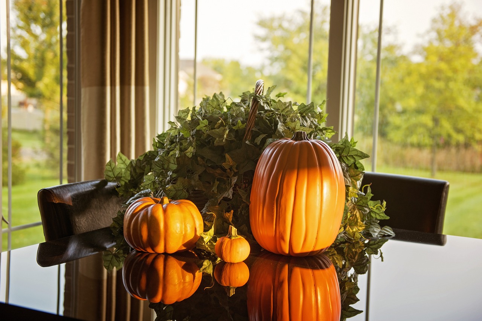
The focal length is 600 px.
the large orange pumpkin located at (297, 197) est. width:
0.24 m
